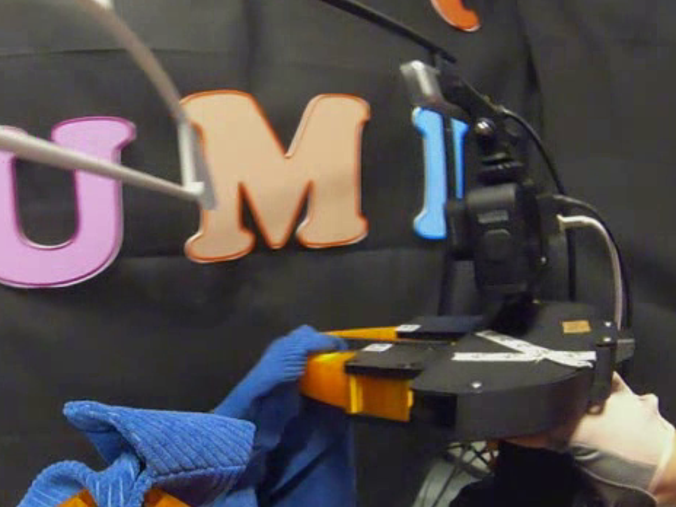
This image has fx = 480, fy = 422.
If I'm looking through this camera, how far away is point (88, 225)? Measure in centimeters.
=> 62.7 centimeters.
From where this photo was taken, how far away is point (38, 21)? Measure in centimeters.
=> 53.4 centimeters.
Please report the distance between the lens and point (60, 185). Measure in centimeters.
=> 60.9 centimeters.
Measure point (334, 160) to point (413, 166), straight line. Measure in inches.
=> 8.5 inches.
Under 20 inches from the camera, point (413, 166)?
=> No.
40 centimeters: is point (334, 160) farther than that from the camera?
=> Yes.
